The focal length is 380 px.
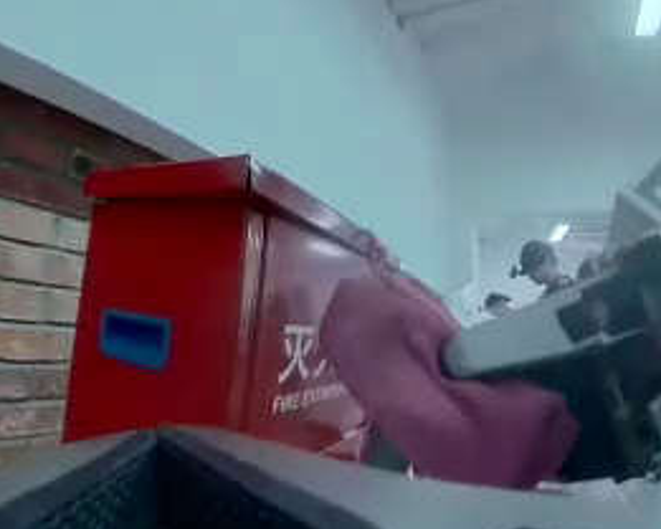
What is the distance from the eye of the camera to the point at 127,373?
0.25 metres

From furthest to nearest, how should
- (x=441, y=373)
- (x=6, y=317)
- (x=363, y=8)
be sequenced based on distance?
(x=363, y=8) → (x=6, y=317) → (x=441, y=373)

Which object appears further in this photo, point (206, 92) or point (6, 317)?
point (206, 92)

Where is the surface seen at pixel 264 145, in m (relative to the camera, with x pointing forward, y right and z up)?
(0.743, -0.120, 0.238)

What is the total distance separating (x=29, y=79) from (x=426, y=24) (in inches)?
96.82

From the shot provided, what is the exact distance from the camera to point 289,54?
0.86 m

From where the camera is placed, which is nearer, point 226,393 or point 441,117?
point 226,393

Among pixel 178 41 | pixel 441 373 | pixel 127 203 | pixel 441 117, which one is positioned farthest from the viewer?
pixel 441 117

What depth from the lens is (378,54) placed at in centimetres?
163.5

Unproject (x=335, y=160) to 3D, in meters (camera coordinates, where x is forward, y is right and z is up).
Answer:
(1.099, 0.023, 0.290)

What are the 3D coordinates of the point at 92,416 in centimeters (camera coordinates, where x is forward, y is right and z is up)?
(26.0, -18.4, -13.3)

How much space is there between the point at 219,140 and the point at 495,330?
1.752ft

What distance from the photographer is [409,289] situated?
0.24 metres

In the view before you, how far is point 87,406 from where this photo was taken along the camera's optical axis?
0.27 metres

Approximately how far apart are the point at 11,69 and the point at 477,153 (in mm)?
3860

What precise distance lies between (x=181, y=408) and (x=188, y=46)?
0.55 meters

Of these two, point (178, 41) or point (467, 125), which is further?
point (467, 125)

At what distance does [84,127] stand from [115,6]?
206 mm

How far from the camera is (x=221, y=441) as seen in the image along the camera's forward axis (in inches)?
3.94

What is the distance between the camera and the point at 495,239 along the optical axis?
4.16m

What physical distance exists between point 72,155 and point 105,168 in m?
0.07

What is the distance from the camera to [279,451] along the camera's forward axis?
0.319 ft

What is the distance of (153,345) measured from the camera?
24.6 cm
